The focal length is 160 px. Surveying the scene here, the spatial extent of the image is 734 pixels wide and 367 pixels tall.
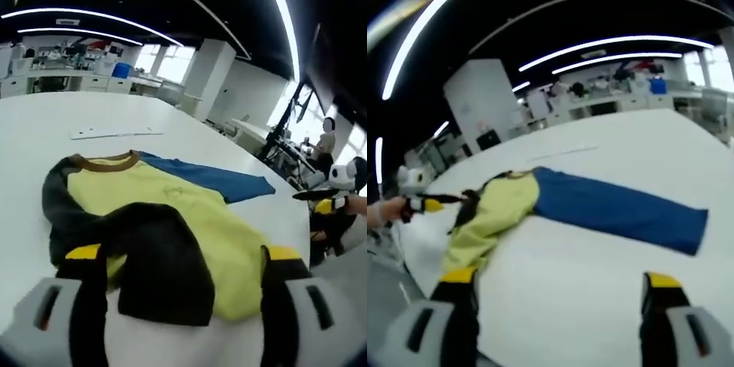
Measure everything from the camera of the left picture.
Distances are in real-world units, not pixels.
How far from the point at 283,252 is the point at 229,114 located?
17.296ft

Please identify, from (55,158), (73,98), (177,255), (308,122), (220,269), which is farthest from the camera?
(308,122)

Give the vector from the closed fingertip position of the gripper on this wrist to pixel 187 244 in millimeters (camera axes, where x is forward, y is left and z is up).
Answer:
(28, -8, -13)

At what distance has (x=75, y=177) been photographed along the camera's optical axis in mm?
206

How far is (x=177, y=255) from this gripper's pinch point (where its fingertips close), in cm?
2.7

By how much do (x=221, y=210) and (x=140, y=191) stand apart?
142mm

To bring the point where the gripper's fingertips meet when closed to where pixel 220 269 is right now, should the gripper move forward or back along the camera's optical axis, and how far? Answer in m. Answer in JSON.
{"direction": "forward", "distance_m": 0.046}

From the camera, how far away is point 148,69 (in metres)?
5.311

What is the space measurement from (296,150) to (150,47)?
7408 mm

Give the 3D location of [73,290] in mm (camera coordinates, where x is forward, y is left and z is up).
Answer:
(50, 51, -51)

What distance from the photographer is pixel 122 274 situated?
0.408 ft

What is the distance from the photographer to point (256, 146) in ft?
8.165

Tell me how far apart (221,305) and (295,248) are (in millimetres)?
276

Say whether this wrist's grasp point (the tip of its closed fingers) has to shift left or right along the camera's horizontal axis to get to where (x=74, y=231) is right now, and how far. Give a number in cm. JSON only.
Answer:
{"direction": "left", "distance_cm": 9.8}

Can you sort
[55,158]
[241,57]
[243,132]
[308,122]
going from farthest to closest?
1. [241,57]
2. [308,122]
3. [243,132]
4. [55,158]

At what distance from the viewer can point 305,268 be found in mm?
65

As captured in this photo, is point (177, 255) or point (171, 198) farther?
point (171, 198)

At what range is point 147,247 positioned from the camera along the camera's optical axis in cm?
13.7

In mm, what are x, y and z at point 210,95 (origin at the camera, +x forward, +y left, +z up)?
(4108, -790, 2537)

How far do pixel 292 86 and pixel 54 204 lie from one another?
5507mm

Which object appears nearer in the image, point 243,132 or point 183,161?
point 183,161

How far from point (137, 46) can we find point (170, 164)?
8.025 m

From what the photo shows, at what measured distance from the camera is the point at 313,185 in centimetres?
135.1

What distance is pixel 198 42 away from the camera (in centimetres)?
384.5

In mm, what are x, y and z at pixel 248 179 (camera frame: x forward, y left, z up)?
(476, -202, 10)

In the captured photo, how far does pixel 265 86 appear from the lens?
3801 millimetres

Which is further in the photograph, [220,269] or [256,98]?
[256,98]
